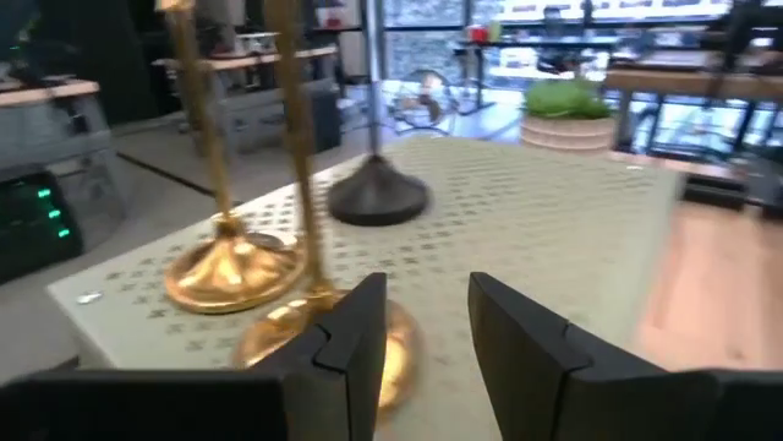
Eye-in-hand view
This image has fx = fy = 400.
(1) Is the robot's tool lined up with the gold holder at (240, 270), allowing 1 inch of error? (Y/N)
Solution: N.
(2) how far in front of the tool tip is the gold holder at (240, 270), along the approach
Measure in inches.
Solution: 2.8
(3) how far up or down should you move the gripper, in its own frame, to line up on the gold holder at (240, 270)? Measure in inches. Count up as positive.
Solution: -1.1
